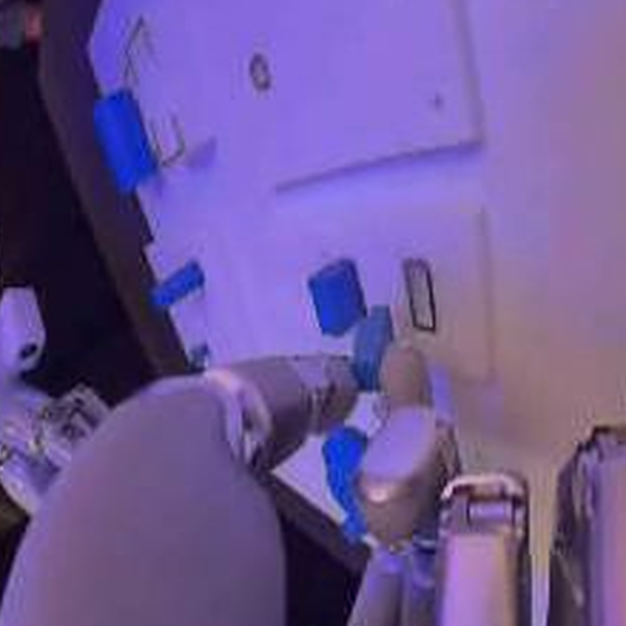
nearest pick (the point at (x=283, y=64), the point at (x=570, y=211)): the point at (x=570, y=211)
the point at (x=533, y=291) / the point at (x=351, y=15) distance: 92 millimeters
the point at (x=448, y=297) camera distance: 134 millimeters
the point at (x=539, y=334) to the point at (x=584, y=231) straight line: 33 millimeters
depth reading for the point at (x=584, y=231): 96 millimeters
the point at (x=539, y=334) distance to camera: 117 millimeters
distance from camera to the point at (x=351, y=15): 118 millimeters
